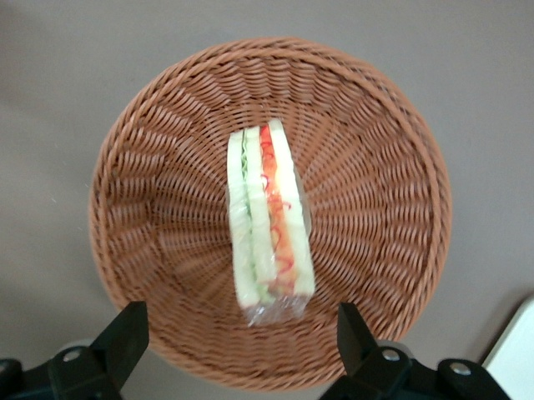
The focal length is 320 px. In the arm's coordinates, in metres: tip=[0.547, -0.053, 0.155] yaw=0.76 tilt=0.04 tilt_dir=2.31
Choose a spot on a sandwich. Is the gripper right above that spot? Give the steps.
Sandwich: pixel (268, 223)
Spot straight below the gripper: (248, 286)
Offset right in the image ≈ 0.013 m
Offset up in the image ≈ 0.034 m
Image right, in the arm's axes = (cos(yaw), sin(yaw)) = (cos(0.76), sin(0.76)) = (0.725, 0.689)
Image up, in the arm's axes = (-sin(yaw), cos(yaw)) = (-0.689, 0.725)
Move = offset right × image right + offset up × image up = 0.013 × (0.725, 0.689) + 0.034 × (-0.689, 0.725) = (-0.014, 0.034) m
Goal = tip + move = (0.547, -0.053) + (-0.014, 0.034) = (0.533, -0.019) m
Length of the move = √((-0.014)² + 0.034²) = 0.037 m
Lined up (within 0.02 m)? 0.037 ≥ 0.02, so no
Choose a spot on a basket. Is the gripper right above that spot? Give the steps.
Basket: pixel (151, 166)
Spot straight below the gripper: (248, 286)
Offset right in the image ≈ -0.091 m
Offset up in the image ≈ 0.073 m
Image right, in the arm's axes = (cos(yaw), sin(yaw)) = (cos(0.76), sin(0.76)) = (0.725, 0.689)
Image up, in the arm's axes = (-sin(yaw), cos(yaw)) = (-0.689, 0.725)
Move = offset right × image right + offset up × image up = -0.091 × (0.725, 0.689) + 0.073 × (-0.689, 0.725) = (-0.116, -0.010) m
Goal = tip + move = (0.547, -0.053) + (-0.116, -0.010) = (0.431, -0.063) m
Length of the move = √((-0.116)² + (-0.010)²) = 0.116 m
Lined up (within 0.02 m)? 0.116 ≥ 0.02, so no
